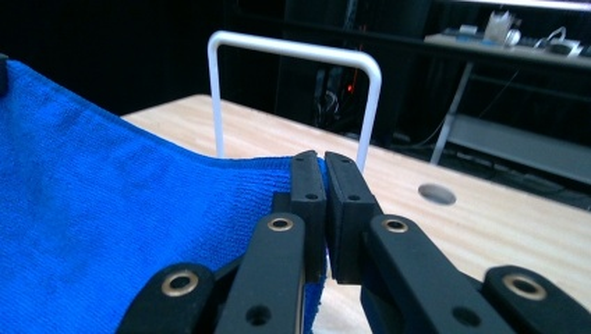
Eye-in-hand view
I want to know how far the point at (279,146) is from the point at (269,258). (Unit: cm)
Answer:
It's about 45.2 centimetres.
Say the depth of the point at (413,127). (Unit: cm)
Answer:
The point at (413,127) sits about 199.1 centimetres away.
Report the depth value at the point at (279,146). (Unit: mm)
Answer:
It's roughly 509 millimetres from the lens.
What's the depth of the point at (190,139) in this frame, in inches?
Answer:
20.2 inches or so.
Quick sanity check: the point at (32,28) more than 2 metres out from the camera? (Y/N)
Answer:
N
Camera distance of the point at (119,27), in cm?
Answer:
Estimated at 118.3 centimetres.
